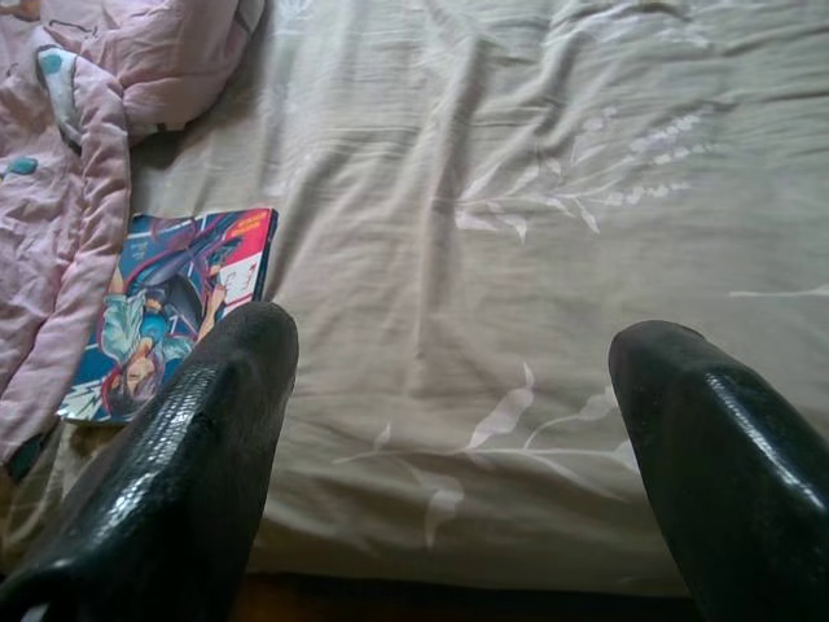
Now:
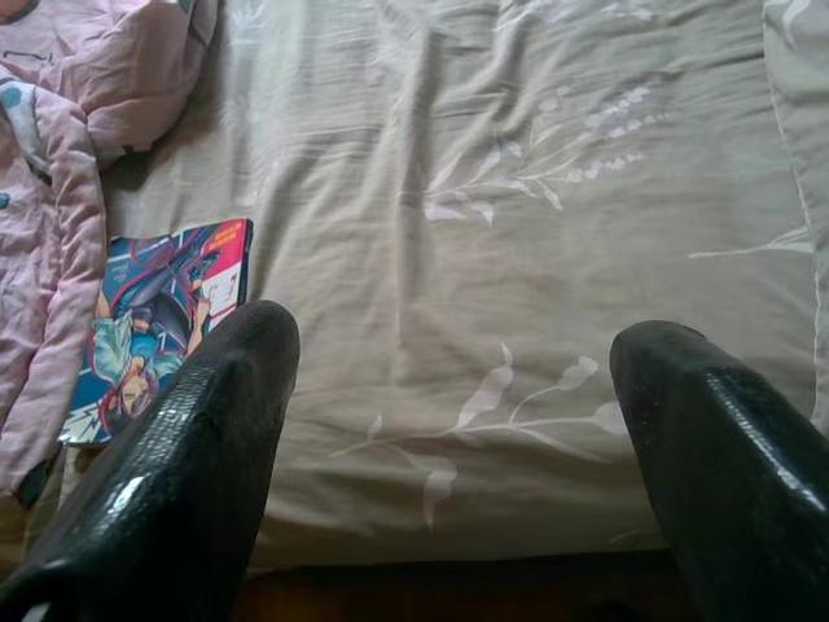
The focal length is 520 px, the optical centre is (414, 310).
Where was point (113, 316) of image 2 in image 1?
[126, 294]
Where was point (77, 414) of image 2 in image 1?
[78, 389]
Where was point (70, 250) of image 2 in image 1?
[91, 222]
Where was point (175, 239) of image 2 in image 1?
[198, 222]
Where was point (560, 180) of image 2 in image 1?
[599, 202]
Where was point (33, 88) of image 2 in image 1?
[74, 57]
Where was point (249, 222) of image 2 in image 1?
[274, 212]
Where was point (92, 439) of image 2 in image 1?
[91, 417]
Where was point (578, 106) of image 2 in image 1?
[624, 129]
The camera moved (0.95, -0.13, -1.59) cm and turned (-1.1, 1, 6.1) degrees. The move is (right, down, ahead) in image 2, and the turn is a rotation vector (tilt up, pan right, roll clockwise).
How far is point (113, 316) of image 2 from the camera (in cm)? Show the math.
Same point in image 1: (126, 294)
Lens distortion: small
With the camera's turn undone = (126, 294) rotated by (1.1, -1, -6.1) degrees = (113, 315)
Parallax in y = 315 - 316 = -1 px, too small to triangulate
Estimated depth ≈ 48.9 cm
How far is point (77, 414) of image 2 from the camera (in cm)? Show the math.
Same point in image 1: (78, 389)
Lens distortion: small
With the camera's turn undone = (78, 389) rotated by (1.1, -1, -6.1) degrees = (76, 416)
Parallax in y = 416 - 414 = 2 px, too small to triangulate
Estimated depth ≈ 44.6 cm
